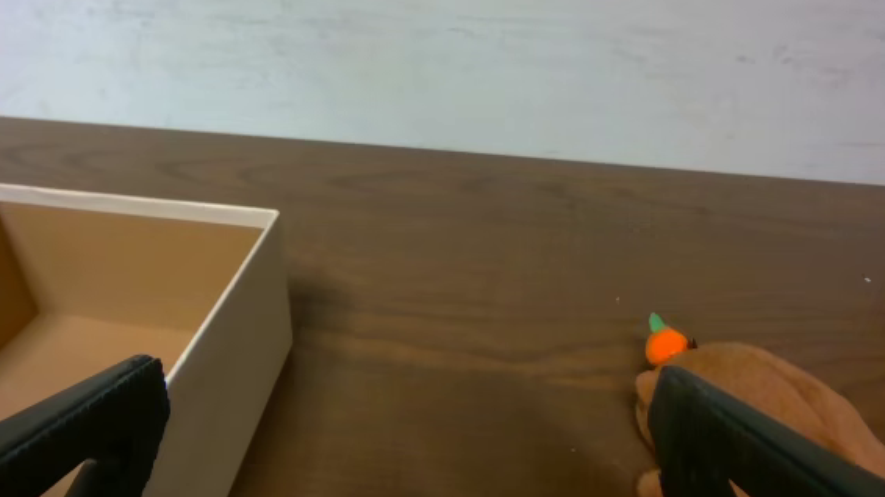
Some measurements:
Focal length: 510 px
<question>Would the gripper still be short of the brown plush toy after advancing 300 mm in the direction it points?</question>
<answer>no</answer>
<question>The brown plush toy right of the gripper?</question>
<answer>yes</answer>
